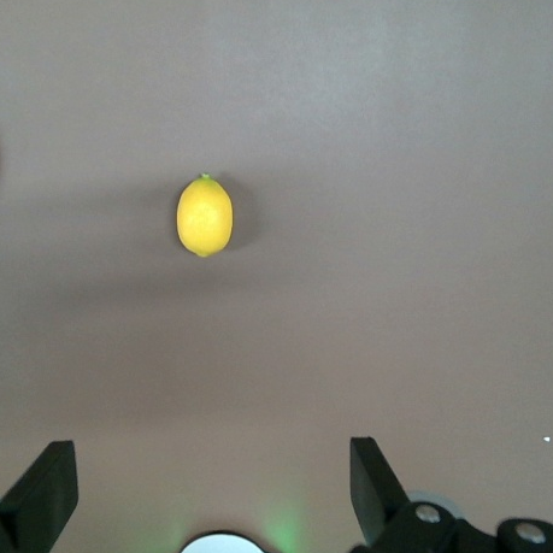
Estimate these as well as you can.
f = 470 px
Align with the lemon: left or right?
left

Report the distance the lemon lies ahead of the fingertips along the gripper's heading. In centimetres, please.
34.6

wrist camera vertical offset from the gripper axis to the lemon
In centimetres, please. Use signs: + is down.
-9.9

